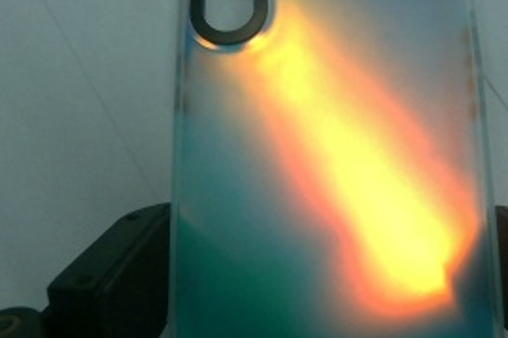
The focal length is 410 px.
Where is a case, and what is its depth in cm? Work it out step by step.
Pixel: (331, 219)
Endpoints: (176, 213), (490, 207)
Apparent size = √((490 - 176)² + (213 - 207)²) = 314 px
Physical size ≈ 6.4 cm
Distance = focal length × physical size / apparent size = 410 × 6.4 / 314 = 8.4 cm
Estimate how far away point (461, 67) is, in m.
0.089
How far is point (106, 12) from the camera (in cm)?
11.4
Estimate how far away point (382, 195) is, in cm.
8.3
